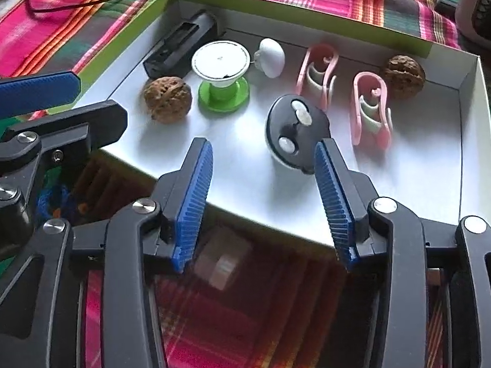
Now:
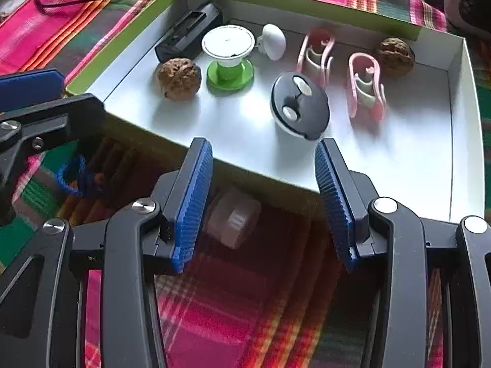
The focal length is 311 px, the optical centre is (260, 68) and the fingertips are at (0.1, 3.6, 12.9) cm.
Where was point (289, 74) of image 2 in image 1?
[288, 98]
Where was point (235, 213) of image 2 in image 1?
[223, 259]
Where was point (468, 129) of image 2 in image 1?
[479, 153]
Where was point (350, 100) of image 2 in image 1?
[354, 126]
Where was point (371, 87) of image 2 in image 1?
[377, 111]
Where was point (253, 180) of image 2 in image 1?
[244, 223]
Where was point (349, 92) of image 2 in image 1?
[353, 116]
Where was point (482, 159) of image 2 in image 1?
out of view
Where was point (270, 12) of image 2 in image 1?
[268, 23]
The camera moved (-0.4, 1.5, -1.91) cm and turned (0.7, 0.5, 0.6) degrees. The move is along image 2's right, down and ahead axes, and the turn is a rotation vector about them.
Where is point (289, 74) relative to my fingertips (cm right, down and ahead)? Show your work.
Match in image 1: (288, 98)
Lens distortion: small
Without the rotation = (288, 98) rotated by (-0.7, -0.5, -0.6) degrees = (286, 102)
Shift in y = 102 − 74 = 28 px
Pixels from centre = 102 − 68 = 34 px
Depth = (focal length × move down − pixels from centre × move ahead) ÷ shift = (311 × 1.5 − 34 × (-1.91)) ÷ 28 = (466.5 − (-64.94)) ÷ 28 = 531.44 ÷ 28 = 19.0 cm
Right of the camera = (x − centre x) × depth ÷ focal length = (289 − 260) × 19.0 ÷ 311 = 1.8 cm
Down from the camera = (y − centre y) × depth ÷ focal length = (74 − 68) × 19.0 ÷ 311 = 0.4 cm
From the fingertips = (right, down, depth) − fingertips = (1.8, 0.4, 19.0) − (0.1, 3.6, 12.9) = (1.7, -3.2, 6.1) cm
Between the fingers? no
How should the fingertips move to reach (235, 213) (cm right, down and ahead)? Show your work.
Match in image 1: (223, 259)
Lens distortion: too large to triangulate
Estimated depth ≈ 12.7 cm
Right of the camera ≈ -1.1 cm
Down from the camera ≈ 6.4 cm
From the fingertips = (right, down, depth) − fingertips = (-1.1, 6.4, 12.7) − (0.1, 3.6, 12.9) = (-1.2, 2.8, -0.2) cm
Between the fingers? no
